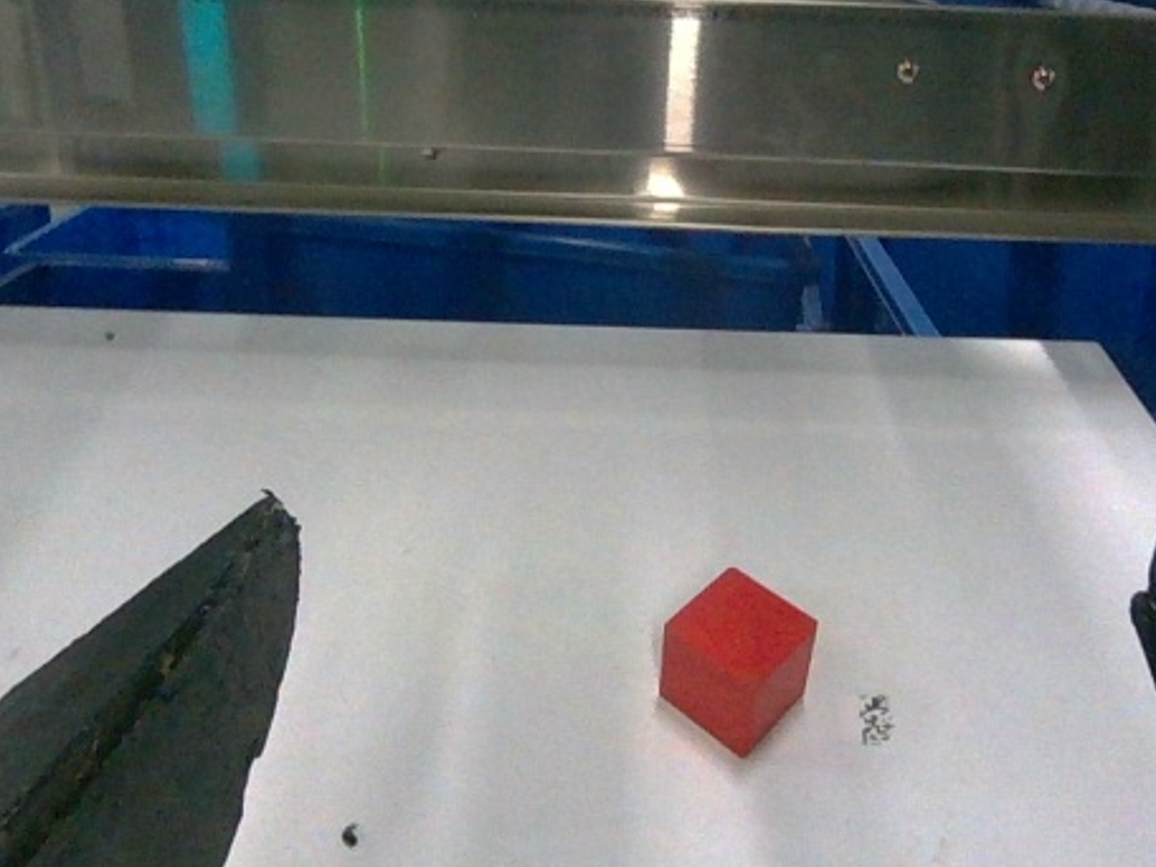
**Question:** What's the depth of the white tabletop @ (434,493) in this frame? Round it. Tell me briefly.
**Answer:** Around 0.43 m.

**Question:** the magnetic block @ (736,660) how wide
Round it. Answer in a sentence.
**Answer:** I'd estimate 0.05 m.

**Question:** How far is the magnetic block @ (736,660) from me, looking through this camera? Round it. Tell me briefly.
**Answer:** 0.31 m.

